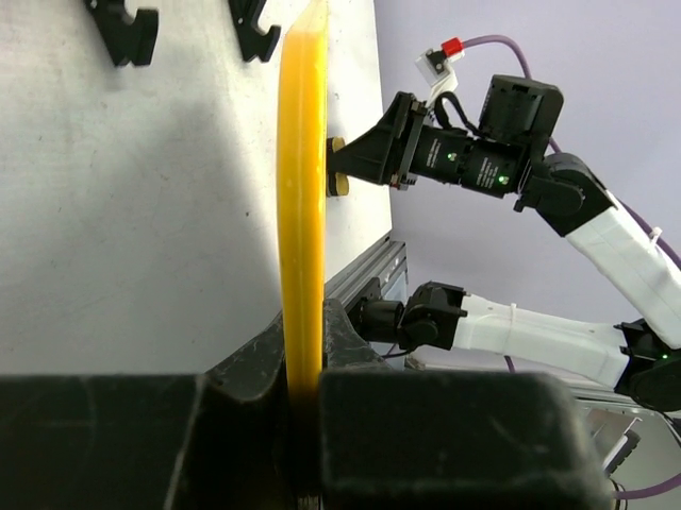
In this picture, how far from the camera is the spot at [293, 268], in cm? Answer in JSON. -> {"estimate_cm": 6.6}
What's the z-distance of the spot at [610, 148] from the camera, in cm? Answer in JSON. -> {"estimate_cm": 67.4}
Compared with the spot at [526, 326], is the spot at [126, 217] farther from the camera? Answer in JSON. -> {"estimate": false}
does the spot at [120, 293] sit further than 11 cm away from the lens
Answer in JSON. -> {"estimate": true}
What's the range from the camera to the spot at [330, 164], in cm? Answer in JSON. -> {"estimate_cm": 48.7}
